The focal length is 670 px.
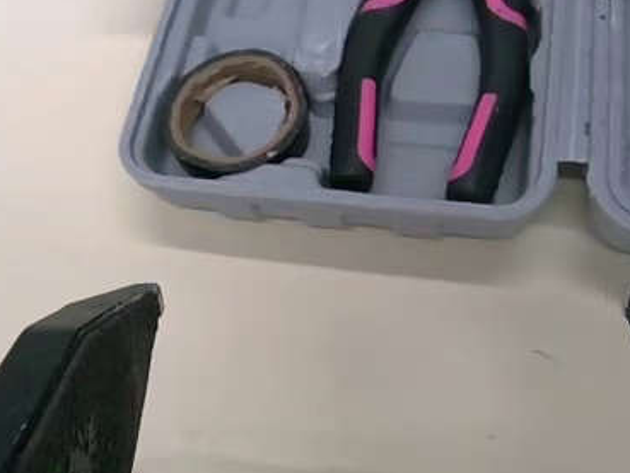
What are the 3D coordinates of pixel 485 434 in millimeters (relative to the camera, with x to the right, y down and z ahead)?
(41, 48, 161)

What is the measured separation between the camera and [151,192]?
203 mm

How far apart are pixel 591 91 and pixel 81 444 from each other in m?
0.157

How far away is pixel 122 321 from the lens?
0.085m

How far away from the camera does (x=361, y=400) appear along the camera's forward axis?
0.556 feet

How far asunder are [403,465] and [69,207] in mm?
124

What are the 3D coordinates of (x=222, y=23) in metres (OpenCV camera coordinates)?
(-0.030, -0.068, 0.217)

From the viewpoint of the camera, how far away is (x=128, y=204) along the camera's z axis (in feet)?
0.666

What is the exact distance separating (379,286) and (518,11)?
0.291ft

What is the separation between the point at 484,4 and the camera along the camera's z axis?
19.5 cm

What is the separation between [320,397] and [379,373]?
1.6 cm

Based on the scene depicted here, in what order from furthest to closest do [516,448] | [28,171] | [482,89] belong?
[28,171]
[482,89]
[516,448]

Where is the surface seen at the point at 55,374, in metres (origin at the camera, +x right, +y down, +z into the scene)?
(-0.026, 0.014, 0.067)

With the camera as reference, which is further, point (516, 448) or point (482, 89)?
point (482, 89)

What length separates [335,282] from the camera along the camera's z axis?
0.599 ft

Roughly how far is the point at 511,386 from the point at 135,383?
105 millimetres

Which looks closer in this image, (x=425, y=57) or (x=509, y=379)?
(x=509, y=379)

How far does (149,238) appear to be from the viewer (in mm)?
197

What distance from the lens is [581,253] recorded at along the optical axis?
0.572 feet

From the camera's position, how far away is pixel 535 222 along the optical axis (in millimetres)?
180

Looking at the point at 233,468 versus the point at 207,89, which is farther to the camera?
the point at 207,89

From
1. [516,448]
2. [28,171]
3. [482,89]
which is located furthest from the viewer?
[28,171]

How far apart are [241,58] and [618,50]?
10.7 cm
